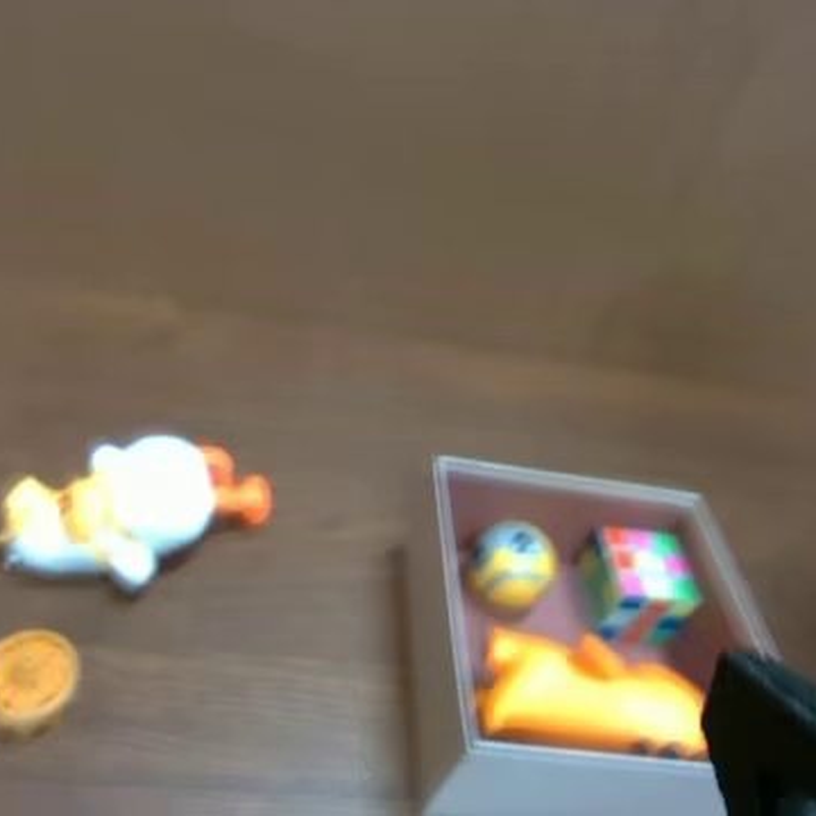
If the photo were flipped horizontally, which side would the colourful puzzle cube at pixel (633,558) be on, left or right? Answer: left
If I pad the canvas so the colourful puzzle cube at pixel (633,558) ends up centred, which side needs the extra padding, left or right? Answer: right
